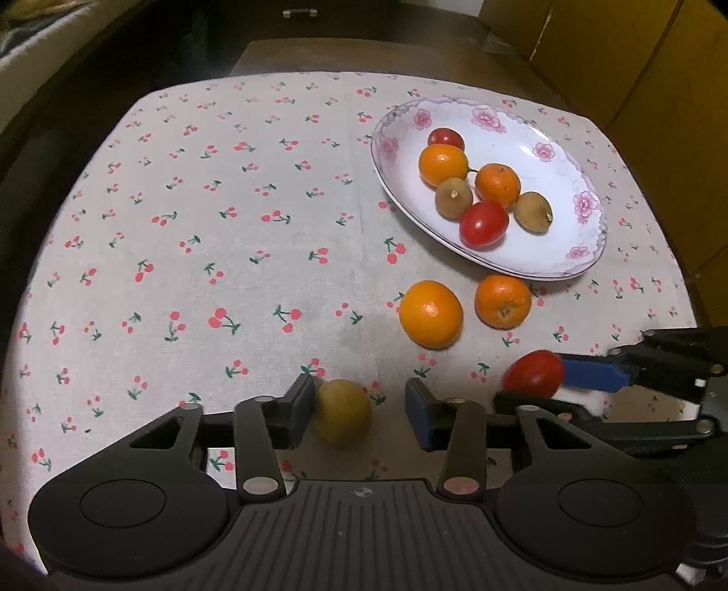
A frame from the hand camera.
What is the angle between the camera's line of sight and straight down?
28 deg.

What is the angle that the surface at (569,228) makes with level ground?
35 deg.

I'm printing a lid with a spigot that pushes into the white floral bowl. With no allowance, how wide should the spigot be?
0.176 metres.

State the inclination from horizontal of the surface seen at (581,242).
53 deg.

